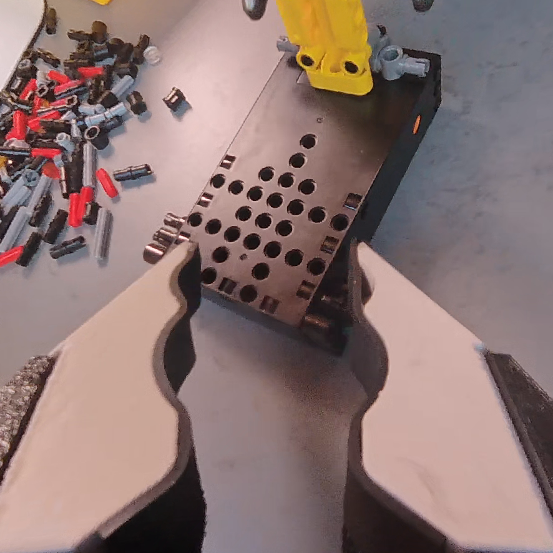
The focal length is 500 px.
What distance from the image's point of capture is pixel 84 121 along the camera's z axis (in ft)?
0.794

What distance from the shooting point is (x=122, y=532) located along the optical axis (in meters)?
0.063

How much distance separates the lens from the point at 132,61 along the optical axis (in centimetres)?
25.0

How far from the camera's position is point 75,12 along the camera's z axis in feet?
0.944

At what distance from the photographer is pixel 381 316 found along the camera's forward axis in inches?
4.10

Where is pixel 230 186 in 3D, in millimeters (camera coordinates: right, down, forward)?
(-16, -30, 177)

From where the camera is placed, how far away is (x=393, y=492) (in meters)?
0.068

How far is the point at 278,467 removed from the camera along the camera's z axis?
15.7 cm

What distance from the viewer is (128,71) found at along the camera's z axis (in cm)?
24.7

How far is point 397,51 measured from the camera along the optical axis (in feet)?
0.544

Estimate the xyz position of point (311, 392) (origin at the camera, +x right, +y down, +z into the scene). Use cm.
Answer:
(1.2, 3.9, 16.4)

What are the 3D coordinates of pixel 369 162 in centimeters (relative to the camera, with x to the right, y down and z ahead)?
(3.0, -3.5, 16.1)
